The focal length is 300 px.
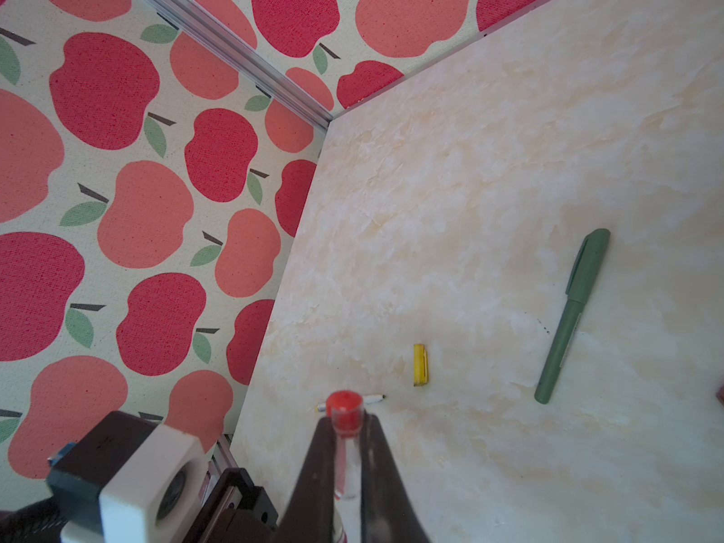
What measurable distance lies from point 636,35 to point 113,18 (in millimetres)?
741

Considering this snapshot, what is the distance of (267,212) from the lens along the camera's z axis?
694 millimetres

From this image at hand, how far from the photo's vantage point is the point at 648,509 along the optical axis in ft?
0.673

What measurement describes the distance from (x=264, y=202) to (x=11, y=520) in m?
0.619

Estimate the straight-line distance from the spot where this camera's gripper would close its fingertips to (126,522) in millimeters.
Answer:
78

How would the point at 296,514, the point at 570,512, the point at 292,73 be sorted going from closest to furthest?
the point at 296,514 → the point at 570,512 → the point at 292,73

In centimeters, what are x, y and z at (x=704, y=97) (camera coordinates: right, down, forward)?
(25.8, -12.3, 24.2)

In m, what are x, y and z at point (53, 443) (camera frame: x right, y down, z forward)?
(-0.513, 0.265, 0.480)

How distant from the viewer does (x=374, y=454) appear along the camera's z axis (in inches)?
3.15

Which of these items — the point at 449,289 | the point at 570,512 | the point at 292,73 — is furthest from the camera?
the point at 292,73

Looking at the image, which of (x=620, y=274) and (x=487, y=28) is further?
(x=487, y=28)

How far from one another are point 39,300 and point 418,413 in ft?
1.947

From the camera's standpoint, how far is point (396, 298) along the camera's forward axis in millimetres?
404

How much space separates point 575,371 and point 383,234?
0.917 feet

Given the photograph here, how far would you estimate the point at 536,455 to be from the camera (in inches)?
9.94

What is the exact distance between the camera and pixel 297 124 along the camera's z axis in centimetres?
73.3

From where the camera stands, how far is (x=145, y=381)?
0.557 meters

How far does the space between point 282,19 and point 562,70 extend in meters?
0.469

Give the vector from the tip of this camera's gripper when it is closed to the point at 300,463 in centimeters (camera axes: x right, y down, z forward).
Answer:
(-8.5, 21.1, 34.7)

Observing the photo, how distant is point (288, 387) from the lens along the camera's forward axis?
20.46 inches

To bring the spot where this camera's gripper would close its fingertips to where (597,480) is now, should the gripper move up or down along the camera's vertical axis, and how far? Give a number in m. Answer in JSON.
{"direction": "down", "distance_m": 0.086}

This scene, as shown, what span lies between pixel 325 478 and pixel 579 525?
249mm

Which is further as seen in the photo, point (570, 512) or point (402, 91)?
point (402, 91)

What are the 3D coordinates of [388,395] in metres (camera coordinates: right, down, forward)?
(0.030, 0.136, 0.368)

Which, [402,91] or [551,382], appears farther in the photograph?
[402,91]

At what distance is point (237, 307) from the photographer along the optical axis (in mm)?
661

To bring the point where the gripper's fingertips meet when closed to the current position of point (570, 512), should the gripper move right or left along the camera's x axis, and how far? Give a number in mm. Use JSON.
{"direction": "right", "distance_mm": 151}
